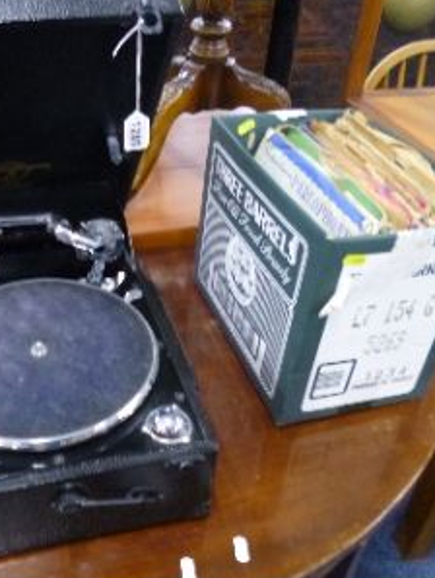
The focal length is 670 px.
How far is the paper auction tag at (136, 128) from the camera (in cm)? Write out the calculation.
Edge pixels: (136, 109), (136, 151)
True size ≈ 5.6 cm
Size in pixels = 151 − 109 = 42 px
Depth = focal length × true size / size in pixels = 670 × 5.6 / 42 = 89.3 cm
